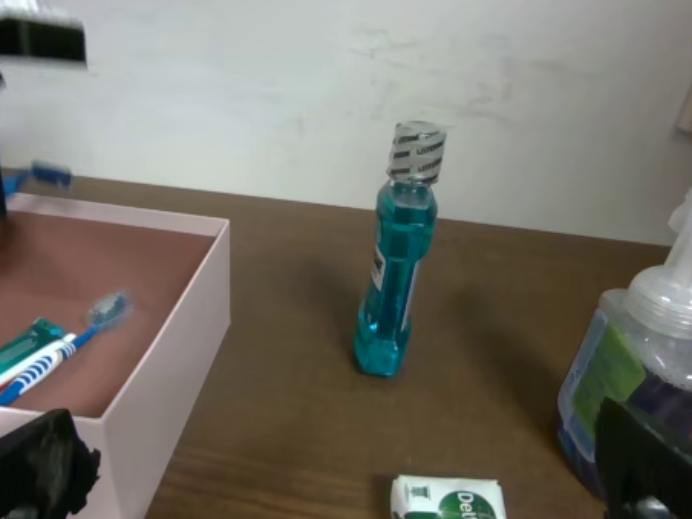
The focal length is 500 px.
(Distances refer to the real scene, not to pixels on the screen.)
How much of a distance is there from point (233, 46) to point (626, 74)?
427 mm

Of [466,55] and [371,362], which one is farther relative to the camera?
[466,55]

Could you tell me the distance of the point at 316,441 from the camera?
0.306 meters

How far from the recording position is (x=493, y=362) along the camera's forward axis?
15.56 inches

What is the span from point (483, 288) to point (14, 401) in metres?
0.398

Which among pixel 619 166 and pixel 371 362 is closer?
pixel 371 362

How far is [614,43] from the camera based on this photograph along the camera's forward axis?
0.528 meters

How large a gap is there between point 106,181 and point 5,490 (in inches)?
24.68

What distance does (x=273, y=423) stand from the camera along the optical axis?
314 millimetres

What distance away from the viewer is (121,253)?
1.208ft

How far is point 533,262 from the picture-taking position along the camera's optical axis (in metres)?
0.557

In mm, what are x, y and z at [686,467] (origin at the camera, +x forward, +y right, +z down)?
(71, 47, 29)

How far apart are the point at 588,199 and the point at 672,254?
0.369 meters

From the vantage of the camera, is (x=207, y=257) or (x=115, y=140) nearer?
(x=207, y=257)

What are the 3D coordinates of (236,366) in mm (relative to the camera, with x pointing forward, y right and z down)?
(355, -79, 77)

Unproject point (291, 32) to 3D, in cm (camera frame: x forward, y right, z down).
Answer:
(53.6, -6.0, -24.8)

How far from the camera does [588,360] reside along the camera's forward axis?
30.5 centimetres

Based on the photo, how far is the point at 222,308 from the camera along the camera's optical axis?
0.364 metres

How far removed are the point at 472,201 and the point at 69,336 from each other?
1.527 ft

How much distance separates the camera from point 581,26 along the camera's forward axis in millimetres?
523

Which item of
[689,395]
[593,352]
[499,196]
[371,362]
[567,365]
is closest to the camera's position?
[689,395]

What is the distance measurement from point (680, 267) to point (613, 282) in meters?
0.293

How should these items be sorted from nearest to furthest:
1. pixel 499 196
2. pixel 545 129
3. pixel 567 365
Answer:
pixel 567 365, pixel 545 129, pixel 499 196
